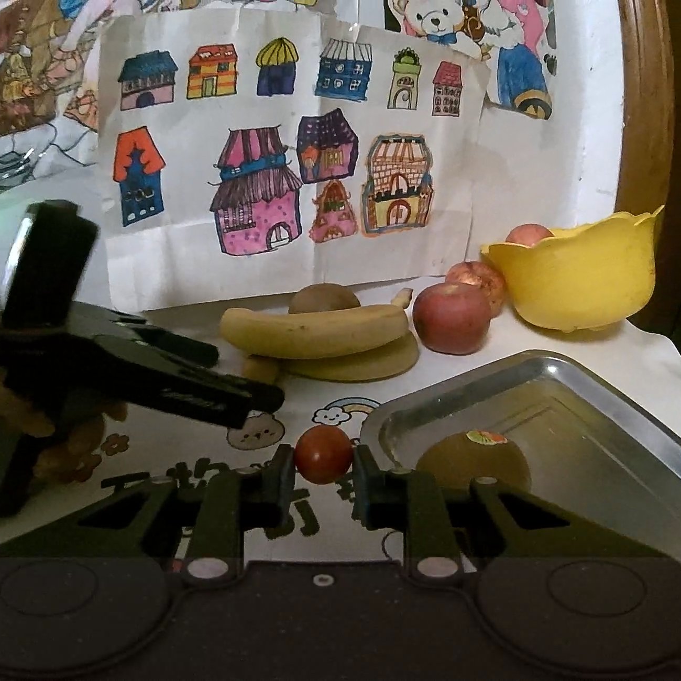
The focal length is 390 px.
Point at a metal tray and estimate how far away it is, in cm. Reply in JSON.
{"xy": [602, 459], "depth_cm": 21.2}
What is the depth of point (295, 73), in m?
0.258
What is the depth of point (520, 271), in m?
0.327
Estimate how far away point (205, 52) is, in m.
0.225
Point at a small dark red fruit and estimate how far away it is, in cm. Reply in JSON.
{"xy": [323, 454], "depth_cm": 12.2}
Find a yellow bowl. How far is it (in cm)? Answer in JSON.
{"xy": [588, 275], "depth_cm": 27.6}
